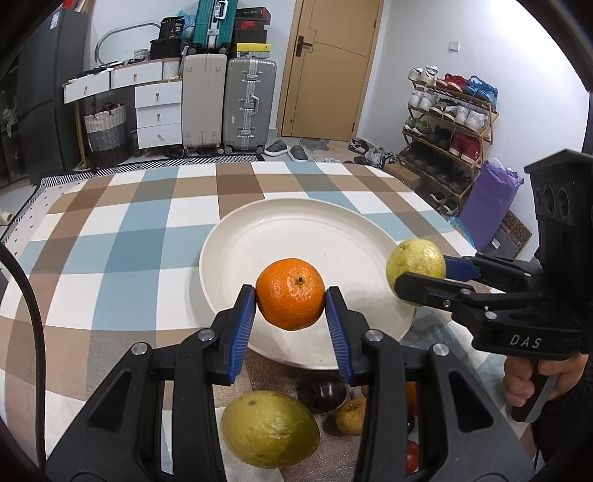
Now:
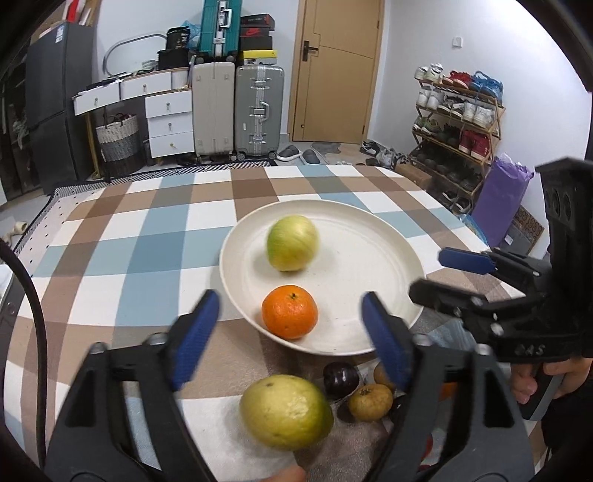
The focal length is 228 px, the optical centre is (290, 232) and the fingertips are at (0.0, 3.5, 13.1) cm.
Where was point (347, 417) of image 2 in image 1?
[334, 431]
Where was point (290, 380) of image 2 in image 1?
[274, 398]
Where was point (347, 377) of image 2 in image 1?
[333, 391]
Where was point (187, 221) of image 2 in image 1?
[168, 217]
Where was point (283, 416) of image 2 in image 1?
[266, 436]
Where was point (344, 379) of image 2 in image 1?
[330, 393]
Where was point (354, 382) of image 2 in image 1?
[341, 396]
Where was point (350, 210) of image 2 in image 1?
[338, 210]
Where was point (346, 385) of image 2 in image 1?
[332, 400]
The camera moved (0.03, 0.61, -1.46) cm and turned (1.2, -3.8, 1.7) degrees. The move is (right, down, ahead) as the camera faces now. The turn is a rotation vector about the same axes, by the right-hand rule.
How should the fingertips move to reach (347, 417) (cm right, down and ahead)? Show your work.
In image 1: (334, 431)
Lens distortion: too large to triangulate
Depth ~ 12.8 cm
Right of the camera ~ 4.4 cm
Down from the camera ~ 14.2 cm
From the fingertips = (right, down, depth) - fingertips = (4.4, 14.2, 12.8) - (0.0, 3.5, 13.1) = (4.4, 10.7, -0.3) cm
Between the fingers? no
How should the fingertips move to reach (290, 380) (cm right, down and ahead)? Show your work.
In image 1: (274, 398)
Lens distortion: too large to triangulate
Depth ~ 11.6 cm
Right of the camera ~ 0.0 cm
Down from the camera ~ 8.9 cm
From the fingertips = (right, down, depth) - fingertips = (0.0, 8.9, 11.6) - (0.0, 3.5, 13.1) = (0.0, 5.4, -1.5) cm
Between the fingers? no
